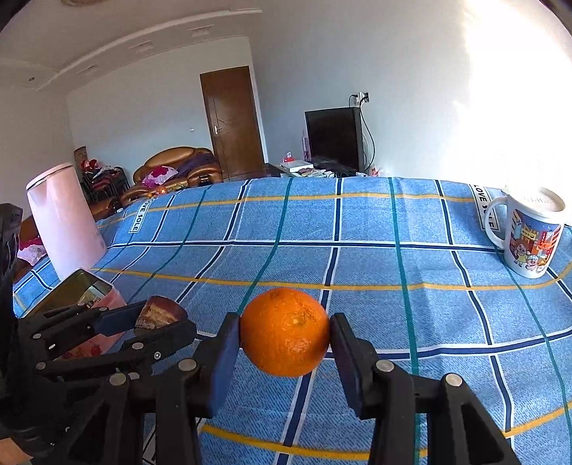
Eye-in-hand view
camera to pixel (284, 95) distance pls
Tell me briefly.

Seen from the camera, pixel (284, 95) lies at a depth of 2766 mm.

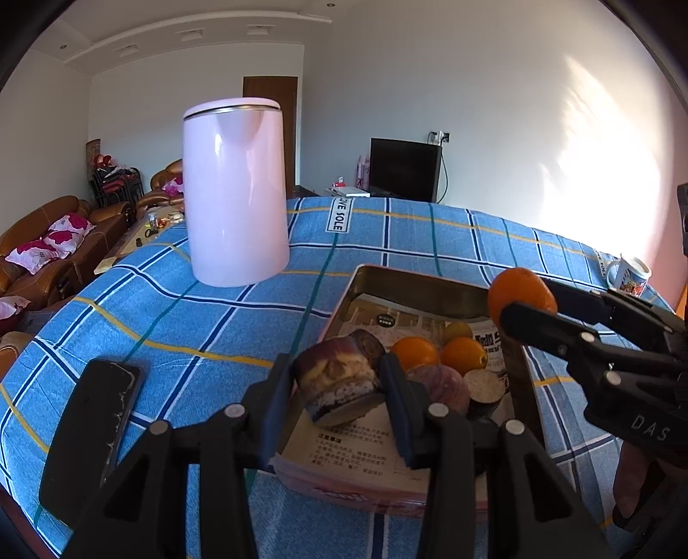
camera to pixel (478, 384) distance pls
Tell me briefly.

Seen from the camera, pixel (478, 384) lies at a depth of 151 mm.

